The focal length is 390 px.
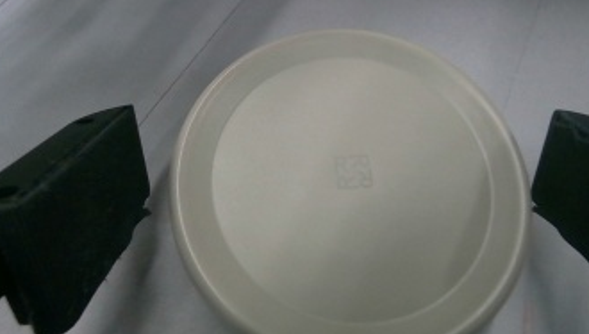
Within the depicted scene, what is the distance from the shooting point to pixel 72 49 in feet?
0.399

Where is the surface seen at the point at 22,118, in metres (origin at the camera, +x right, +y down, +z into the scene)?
(-0.076, -0.014, 0.111)

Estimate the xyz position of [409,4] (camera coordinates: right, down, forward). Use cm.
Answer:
(4.1, -5.7, 13.3)

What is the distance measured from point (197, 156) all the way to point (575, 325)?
101 millimetres

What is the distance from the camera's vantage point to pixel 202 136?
0.092 metres

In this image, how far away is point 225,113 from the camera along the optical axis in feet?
0.312

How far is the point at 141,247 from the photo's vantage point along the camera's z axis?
0.098 m

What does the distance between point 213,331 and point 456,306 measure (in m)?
0.054

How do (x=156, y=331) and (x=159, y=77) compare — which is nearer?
(x=156, y=331)

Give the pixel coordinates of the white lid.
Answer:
[348, 193]

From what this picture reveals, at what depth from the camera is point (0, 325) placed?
80 millimetres

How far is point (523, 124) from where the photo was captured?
4.54 inches

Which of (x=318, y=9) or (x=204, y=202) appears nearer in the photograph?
(x=204, y=202)

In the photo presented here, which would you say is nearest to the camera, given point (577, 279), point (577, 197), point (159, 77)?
point (577, 197)

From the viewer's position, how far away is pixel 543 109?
4.63 inches

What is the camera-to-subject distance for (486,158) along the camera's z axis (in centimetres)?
9.1

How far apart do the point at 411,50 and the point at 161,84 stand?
73 millimetres
